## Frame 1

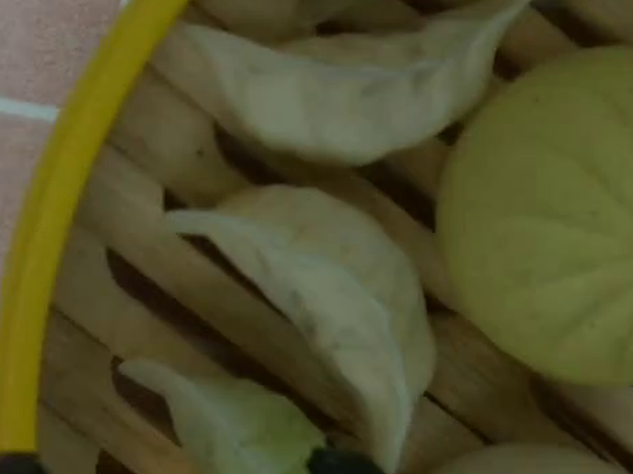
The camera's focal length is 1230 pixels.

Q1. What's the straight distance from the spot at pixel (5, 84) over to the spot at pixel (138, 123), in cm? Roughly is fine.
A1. Estimated: 3 cm.

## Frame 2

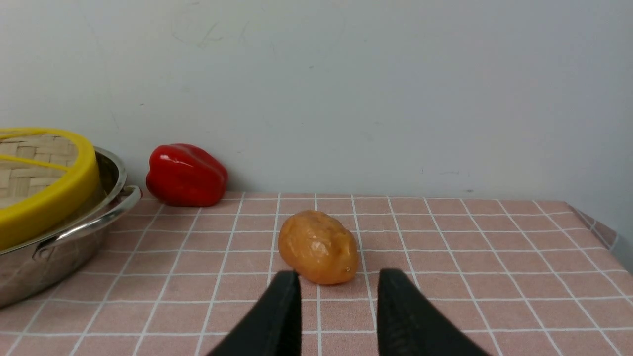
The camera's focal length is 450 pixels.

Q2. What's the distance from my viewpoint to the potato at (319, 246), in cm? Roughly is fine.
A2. The potato at (319, 246) sits about 39 cm away.

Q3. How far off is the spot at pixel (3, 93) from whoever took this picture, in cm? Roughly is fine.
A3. Roughly 54 cm from the viewpoint.

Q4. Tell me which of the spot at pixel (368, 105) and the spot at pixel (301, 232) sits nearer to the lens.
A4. The spot at pixel (301, 232), by the look of it.

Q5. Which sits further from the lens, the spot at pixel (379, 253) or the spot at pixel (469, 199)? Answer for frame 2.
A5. The spot at pixel (469, 199) sits farther back.

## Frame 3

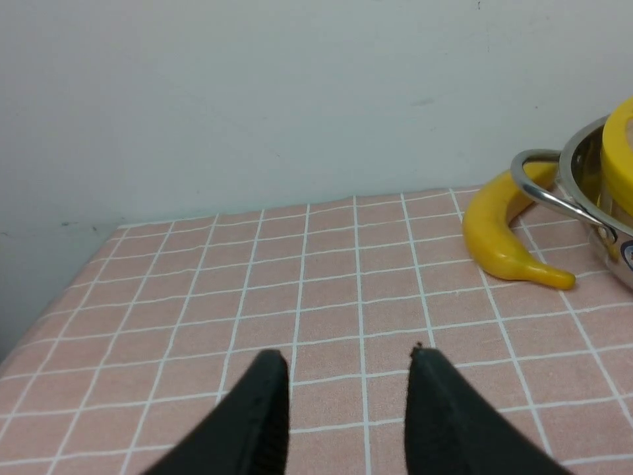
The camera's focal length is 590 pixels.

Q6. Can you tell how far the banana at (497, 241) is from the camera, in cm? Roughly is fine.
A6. 43 cm from the camera.

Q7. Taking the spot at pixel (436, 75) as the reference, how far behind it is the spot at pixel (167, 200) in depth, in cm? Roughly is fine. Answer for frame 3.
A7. My estimate is 8 cm.

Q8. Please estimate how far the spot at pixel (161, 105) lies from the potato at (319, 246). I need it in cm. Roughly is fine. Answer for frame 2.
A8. About 29 cm.

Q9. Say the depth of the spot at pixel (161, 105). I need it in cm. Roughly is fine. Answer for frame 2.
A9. The depth is 54 cm.

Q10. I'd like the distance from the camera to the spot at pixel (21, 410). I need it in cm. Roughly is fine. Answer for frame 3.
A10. It's roughly 39 cm from the lens.

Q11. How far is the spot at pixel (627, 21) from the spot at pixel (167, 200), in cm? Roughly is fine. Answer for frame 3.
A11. It comes to 44 cm.

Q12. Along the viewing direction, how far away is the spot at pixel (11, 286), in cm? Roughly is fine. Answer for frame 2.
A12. About 36 cm from the camera.

